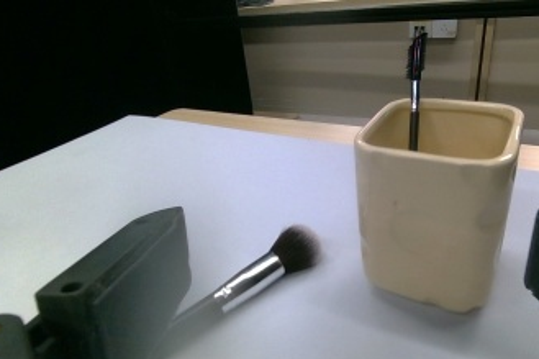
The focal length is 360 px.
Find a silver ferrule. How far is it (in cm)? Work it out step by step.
Position in the image: (253, 279)
Endpoints: (218, 302), (278, 262)
Size in the image = sqrt((278 - 218)**2 + (302 - 262)**2) = 72 px
Actual size ~ 4.8 cm
Distance from the camera = focal length * actual size / size in the image = 360 * 4.8 / 72 = 24.0 cm
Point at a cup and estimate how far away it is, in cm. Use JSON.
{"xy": [433, 190], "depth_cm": 17.5}
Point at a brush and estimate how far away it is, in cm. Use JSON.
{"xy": [416, 49], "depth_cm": 23.1}
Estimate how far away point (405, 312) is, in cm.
22.6
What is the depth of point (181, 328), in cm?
23.0
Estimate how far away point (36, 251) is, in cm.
32.7
